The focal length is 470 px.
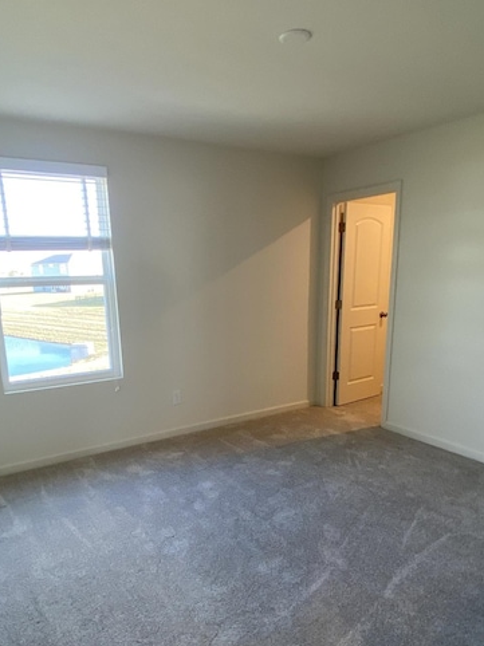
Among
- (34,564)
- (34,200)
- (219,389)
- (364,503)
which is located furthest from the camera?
(219,389)

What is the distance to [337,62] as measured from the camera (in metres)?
2.52

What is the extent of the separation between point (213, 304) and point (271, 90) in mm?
1829

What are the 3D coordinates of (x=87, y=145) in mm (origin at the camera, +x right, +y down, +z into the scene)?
(-1145, -1268, 3541)

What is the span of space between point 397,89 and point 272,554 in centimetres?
272

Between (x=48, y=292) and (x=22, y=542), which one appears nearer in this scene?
(x=22, y=542)

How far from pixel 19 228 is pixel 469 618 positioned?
3.50 m

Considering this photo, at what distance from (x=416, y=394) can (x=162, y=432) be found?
223 centimetres

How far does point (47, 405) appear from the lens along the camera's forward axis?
11.3 ft

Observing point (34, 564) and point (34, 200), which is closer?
point (34, 564)

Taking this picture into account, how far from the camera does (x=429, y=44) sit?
238 cm

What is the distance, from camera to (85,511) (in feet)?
8.98

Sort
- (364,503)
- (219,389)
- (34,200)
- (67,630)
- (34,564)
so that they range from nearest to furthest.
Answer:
(67,630) < (34,564) < (364,503) < (34,200) < (219,389)

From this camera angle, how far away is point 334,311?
16.0 feet

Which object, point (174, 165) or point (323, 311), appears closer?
point (174, 165)

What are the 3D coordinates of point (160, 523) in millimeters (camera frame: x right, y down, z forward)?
(-491, 1204, 2612)

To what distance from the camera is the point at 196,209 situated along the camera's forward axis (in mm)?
4069

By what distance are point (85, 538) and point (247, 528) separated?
0.92 meters

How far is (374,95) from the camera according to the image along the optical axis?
119 inches

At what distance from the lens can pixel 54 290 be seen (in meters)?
3.47

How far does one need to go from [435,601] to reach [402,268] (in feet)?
8.92

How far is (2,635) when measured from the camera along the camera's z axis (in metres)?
1.74

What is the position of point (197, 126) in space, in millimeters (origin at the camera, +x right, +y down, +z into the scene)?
(-340, -1398, 3595)
